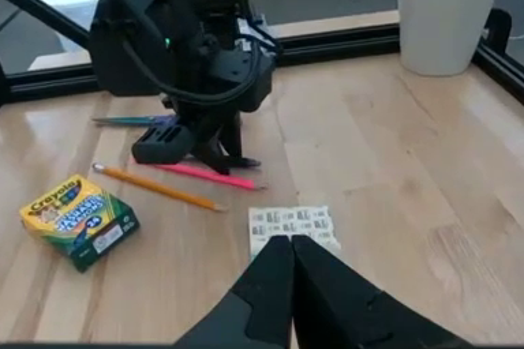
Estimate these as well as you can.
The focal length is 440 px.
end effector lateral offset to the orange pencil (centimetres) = left 16.5
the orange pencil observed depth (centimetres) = 51.0
